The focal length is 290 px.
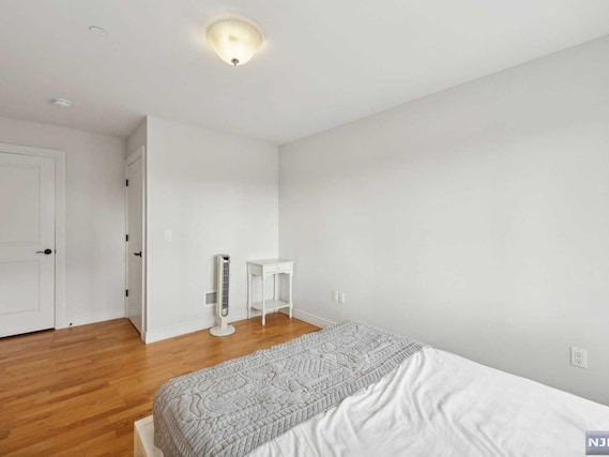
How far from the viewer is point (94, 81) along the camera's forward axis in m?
2.30

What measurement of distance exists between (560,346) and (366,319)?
5.12 ft

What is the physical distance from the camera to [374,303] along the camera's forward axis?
305 cm

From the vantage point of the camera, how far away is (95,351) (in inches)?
112

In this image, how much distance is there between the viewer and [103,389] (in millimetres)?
2209

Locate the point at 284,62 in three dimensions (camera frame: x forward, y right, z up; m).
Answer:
(2.05, -0.14, 1.17)

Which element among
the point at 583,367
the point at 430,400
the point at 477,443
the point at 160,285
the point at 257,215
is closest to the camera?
the point at 477,443

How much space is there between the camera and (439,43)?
6.13 feet

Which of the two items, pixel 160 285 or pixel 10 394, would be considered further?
pixel 160 285

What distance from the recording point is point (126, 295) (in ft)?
12.6

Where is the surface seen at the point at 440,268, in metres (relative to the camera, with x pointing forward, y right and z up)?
(2.54, 1.17, -0.34)

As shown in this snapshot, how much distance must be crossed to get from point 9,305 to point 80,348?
1055 millimetres

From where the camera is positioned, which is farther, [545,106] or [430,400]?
[545,106]

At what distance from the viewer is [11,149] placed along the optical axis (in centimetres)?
310

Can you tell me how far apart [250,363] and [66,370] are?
2037 mm

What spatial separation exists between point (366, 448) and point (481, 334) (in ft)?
5.74

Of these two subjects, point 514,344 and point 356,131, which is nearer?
point 514,344

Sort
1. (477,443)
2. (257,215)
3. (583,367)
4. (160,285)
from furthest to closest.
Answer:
(257,215) > (160,285) > (583,367) > (477,443)

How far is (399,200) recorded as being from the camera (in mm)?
2824

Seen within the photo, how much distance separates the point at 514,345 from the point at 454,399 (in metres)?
1.25

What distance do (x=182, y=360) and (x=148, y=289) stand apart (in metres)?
0.87

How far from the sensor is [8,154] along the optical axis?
10.2ft

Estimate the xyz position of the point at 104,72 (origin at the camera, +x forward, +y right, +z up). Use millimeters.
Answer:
(2157, -1495, 1166)
